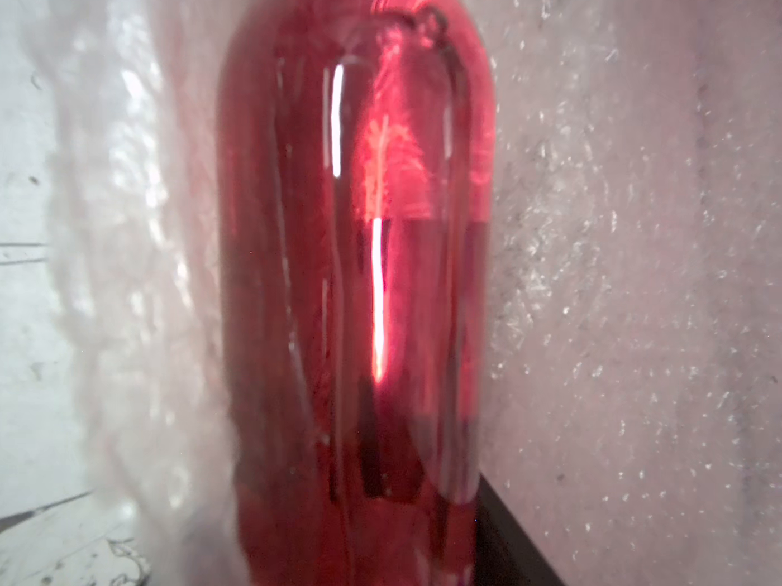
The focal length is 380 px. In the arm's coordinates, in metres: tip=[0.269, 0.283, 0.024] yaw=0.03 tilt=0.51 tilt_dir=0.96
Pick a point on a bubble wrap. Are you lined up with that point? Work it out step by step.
Bubble wrap: pixel (687, 460)
Spot straight below the gripper: (333, 455)
Offset right in the picture ≈ 0.155 m
Offset up in the picture ≈ -0.026 m
Picture right, in the arm's axes = (cos(yaw), sin(yaw)) = (cos(0.03), sin(0.03)) = (1.000, 0.030)
Picture up, in the arm's axes = (-sin(yaw), cos(yaw)) = (-0.030, 1.000)
Move = offset right * picture right + offset up * picture up = 0.155 * (1.000, 0.030) + (-0.026) * (-0.030, 1.000) = (0.156, -0.021) m
New position = tip + move = (0.269, 0.283) + (0.156, -0.021) = (0.425, 0.262) m
Distance to move = sqrt(0.156^2 + (-0.021)^2) = 0.157 m
Lined up (within 0.02 m)? 0.157 >= 0.02, so no
